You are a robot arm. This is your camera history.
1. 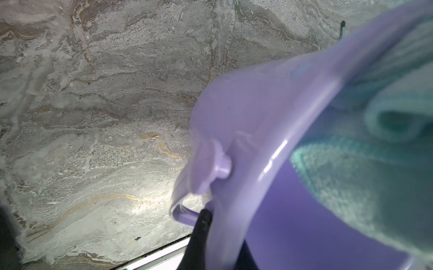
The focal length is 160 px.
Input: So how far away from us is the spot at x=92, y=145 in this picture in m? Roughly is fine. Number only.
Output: 0.23
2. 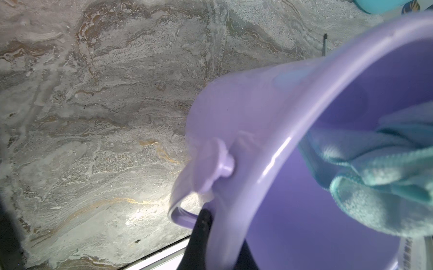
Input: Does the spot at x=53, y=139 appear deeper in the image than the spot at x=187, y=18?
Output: No
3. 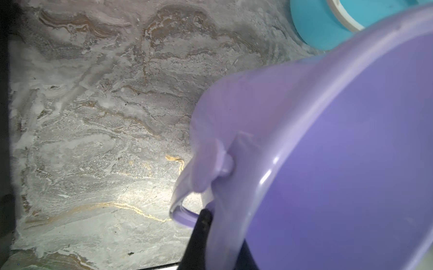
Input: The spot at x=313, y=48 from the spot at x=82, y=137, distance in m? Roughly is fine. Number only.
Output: 0.41
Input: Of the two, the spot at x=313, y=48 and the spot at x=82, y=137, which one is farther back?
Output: spot at x=313, y=48
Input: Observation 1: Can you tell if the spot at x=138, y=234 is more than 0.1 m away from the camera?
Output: Yes
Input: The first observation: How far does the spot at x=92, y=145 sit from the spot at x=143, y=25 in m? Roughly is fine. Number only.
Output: 0.17
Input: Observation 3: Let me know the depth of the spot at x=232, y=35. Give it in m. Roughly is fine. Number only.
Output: 0.26
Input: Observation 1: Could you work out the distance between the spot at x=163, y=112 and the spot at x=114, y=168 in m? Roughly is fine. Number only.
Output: 0.10
